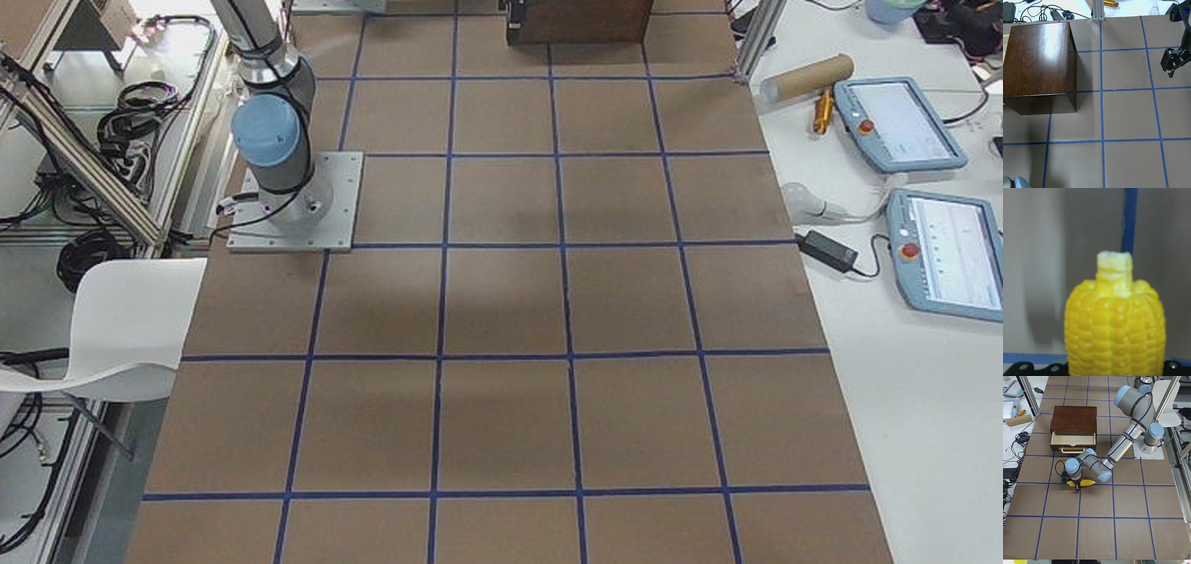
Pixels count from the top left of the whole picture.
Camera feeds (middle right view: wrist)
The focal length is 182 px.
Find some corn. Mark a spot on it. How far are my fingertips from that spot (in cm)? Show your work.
Where the fingertips would meet: at (1108, 347), depth ≈ 16.0 cm
Corn: at (1114, 333), depth ≈ 9.0 cm
Forward = object depth − fingertip depth = 9.0 − 16.0 = -7.0 cm
Right of the fingertips ≈ -0.3 cm
Down from the fingertips ≈ -3.3 cm
Total distance = √(forward² + right² + down²) = √((-7.0)² + (-0.3)² + (-3.3)²) = 7.7 cm
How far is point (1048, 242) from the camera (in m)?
0.141
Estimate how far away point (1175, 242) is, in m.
0.143
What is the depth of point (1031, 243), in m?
0.141
